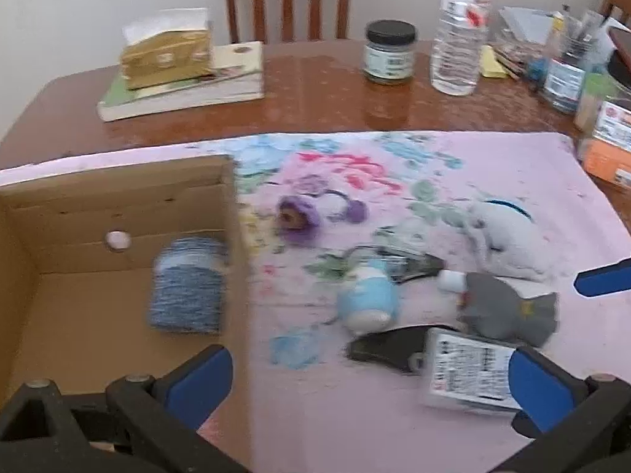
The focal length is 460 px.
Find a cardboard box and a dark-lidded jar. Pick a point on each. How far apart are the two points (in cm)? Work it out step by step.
Cardboard box: at (36, 299), depth ≈ 33.1 cm
Dark-lidded jar: at (391, 41), depth ≈ 57.2 cm
Gap in the image plane ≈ 46.0 cm
Depth gap = 57.2 − 33.1 = 24.1 cm
Total distance = √(gap in the image plane² + depth gap²) = √(46.0² + 24.1²) = 51.9 cm
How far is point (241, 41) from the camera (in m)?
1.263
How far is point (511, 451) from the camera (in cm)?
27.7
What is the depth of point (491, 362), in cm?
30.3
